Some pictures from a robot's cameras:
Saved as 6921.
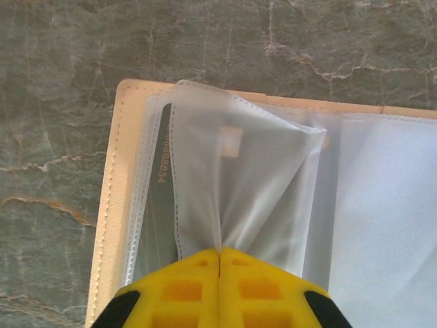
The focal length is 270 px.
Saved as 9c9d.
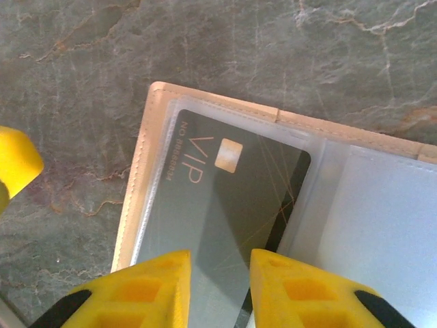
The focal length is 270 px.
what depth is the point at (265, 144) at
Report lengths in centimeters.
Approx. 9 centimeters
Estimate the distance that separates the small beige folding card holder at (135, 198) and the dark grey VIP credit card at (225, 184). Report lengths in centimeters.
Approx. 5 centimeters
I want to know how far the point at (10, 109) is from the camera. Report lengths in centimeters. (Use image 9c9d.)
Approx. 20 centimeters
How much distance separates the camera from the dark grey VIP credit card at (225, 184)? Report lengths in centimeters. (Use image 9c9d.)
Approx. 10 centimeters
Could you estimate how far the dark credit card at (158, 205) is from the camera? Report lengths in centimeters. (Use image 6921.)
Approx. 11 centimeters
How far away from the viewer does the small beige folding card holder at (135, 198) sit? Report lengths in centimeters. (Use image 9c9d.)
Approx. 13 centimeters
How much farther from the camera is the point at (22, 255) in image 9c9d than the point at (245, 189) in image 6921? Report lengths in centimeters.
9 centimeters
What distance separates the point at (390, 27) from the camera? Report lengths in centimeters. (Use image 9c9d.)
Approx. 8 centimeters
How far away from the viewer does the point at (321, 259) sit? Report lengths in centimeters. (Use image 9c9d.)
Approx. 8 centimeters
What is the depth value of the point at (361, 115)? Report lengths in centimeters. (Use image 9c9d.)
Approx. 8 centimeters
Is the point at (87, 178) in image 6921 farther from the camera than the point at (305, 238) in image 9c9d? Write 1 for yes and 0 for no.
1
